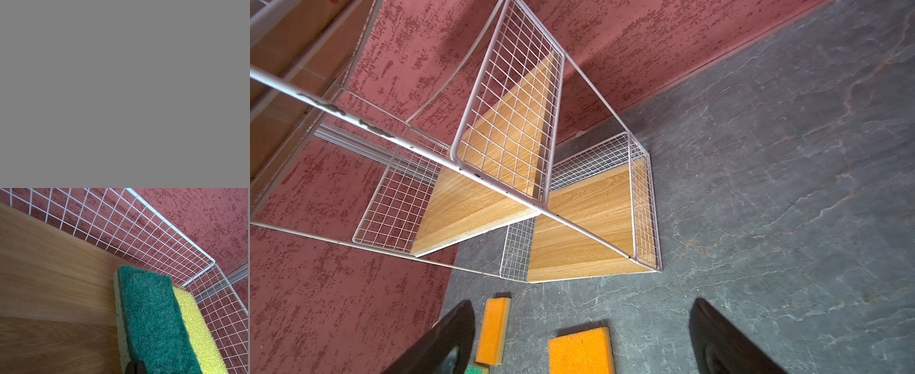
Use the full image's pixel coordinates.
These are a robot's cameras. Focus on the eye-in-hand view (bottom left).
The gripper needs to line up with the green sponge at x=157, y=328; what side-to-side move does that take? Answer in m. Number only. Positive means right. 0.022
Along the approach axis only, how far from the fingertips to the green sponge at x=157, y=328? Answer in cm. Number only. 3.0
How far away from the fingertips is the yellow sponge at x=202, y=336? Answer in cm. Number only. 11.0
